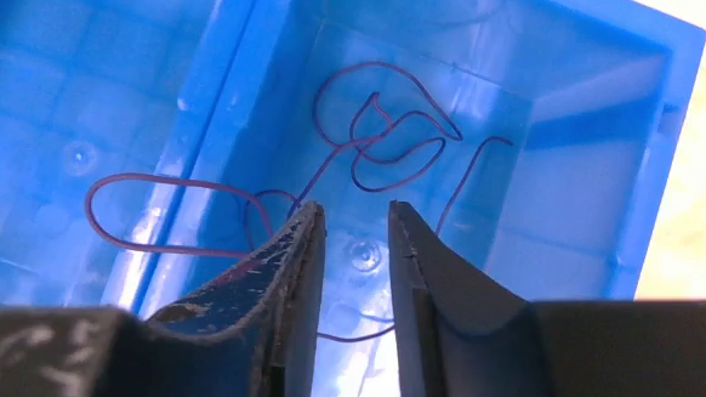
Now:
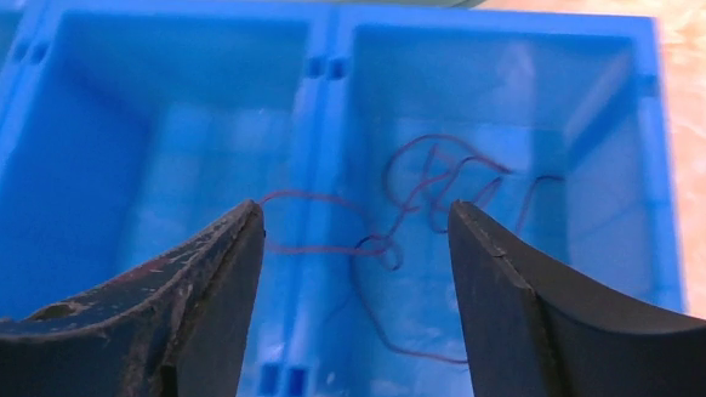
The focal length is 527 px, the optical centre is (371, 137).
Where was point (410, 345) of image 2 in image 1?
hidden
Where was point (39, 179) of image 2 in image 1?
out of view
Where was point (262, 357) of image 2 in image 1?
hidden
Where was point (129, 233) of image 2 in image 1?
out of view
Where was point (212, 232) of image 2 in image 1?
on the gripper
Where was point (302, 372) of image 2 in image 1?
hidden
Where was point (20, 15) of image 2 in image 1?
out of view
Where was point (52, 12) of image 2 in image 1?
out of view
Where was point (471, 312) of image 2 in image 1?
on the gripper
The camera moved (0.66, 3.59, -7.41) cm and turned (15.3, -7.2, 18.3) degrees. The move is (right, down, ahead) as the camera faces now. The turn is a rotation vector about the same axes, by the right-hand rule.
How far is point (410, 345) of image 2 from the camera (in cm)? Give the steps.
Match in image 1: hidden, so can't triangulate
Depth by eye ≈ 30.2 cm
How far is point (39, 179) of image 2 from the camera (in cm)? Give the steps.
Match in image 1: out of view, so can't triangulate
Depth by eye ≈ 26.4 cm
